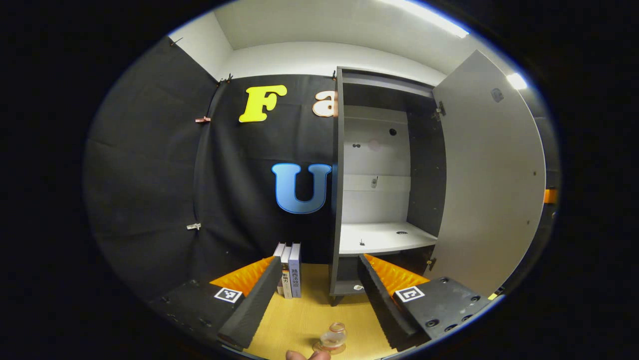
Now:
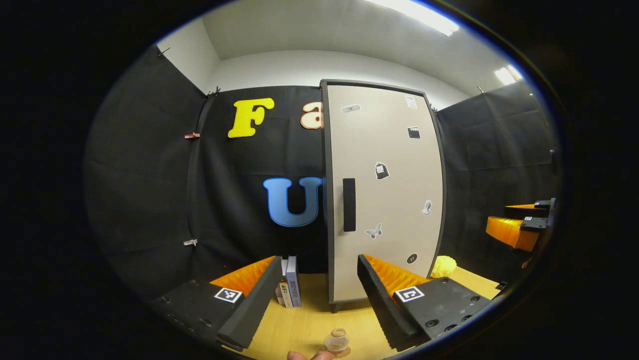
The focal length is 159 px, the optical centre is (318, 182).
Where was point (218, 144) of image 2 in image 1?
[229, 129]
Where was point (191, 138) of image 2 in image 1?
[202, 122]
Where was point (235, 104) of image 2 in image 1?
[248, 90]
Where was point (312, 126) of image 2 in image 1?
[324, 114]
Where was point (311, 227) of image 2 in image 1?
[317, 215]
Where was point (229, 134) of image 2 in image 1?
[241, 118]
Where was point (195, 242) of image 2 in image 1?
[199, 226]
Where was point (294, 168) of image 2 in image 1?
[304, 154]
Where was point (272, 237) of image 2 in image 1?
[278, 224]
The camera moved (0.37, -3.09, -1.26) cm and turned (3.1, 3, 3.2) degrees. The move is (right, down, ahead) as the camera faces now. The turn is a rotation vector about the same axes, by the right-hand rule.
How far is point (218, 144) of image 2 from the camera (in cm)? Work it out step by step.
In image 1: (229, 129)
Lens distortion: too large to triangulate
Estimated depth: about 82.1 cm
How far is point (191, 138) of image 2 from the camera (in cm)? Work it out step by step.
In image 1: (202, 122)
Lens distortion: too large to triangulate
Estimated depth: about 73.1 cm
